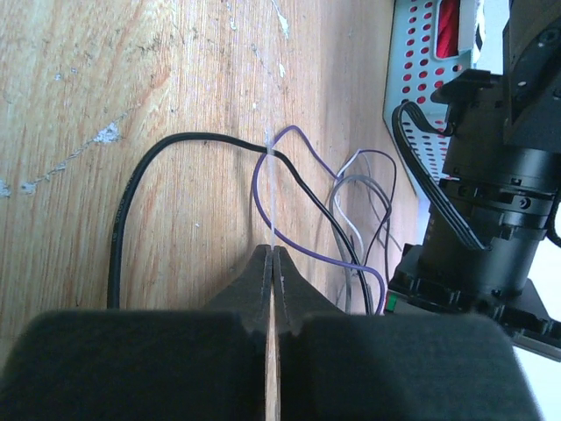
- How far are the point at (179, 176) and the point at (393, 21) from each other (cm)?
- 38.4 centimetres.
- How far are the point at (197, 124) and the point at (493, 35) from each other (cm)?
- 44.3 centimetres.
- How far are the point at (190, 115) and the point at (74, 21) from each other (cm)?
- 4.3 centimetres.
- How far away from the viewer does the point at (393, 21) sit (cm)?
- 39.5 centimetres.
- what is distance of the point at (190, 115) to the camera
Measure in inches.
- 4.8 inches.
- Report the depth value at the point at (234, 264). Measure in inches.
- 5.7 inches.
